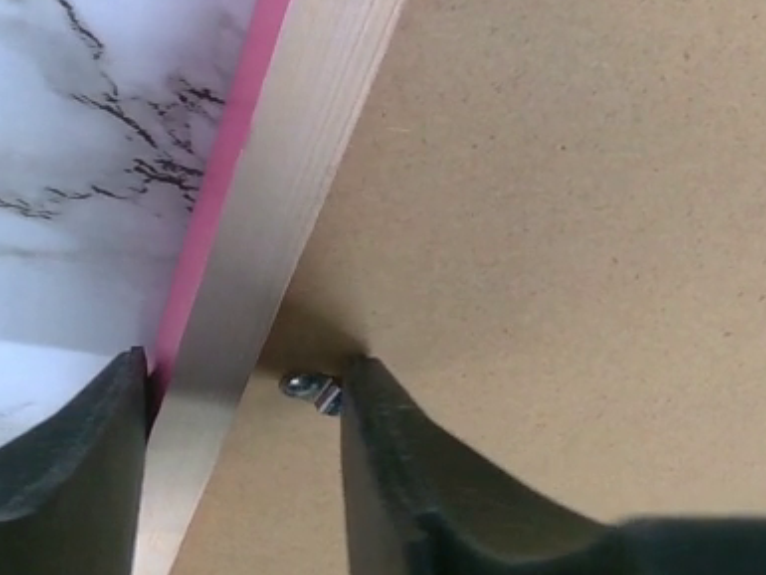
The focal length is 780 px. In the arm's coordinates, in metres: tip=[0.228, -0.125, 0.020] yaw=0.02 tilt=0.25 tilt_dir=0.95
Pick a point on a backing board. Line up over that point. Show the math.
Backing board: at (641, 90)
Where the gripper would land: (254, 376)
Offset right in the picture ≈ 0.062 m
Offset up in the picture ≈ 0.055 m
Picture right, in the arm's axes = (cos(yaw), sin(yaw)) = (cos(0.02), sin(0.02)) = (1.000, 0.020)
Picture up, in the arm's axes = (-sin(yaw), cos(yaw)) = (-0.020, 1.000)
Move = offset right × picture right + offset up × picture up = 0.062 × (1.000, 0.020) + 0.055 × (-0.020, 1.000) = (0.061, 0.056) m
Goal = tip + move = (0.228, -0.125) + (0.061, 0.056) = (0.289, -0.069) m
Distance to move = √(0.061² + 0.056²) = 0.083 m
Already lined up (within 0.02 m)? 0.083 ≥ 0.02, so no
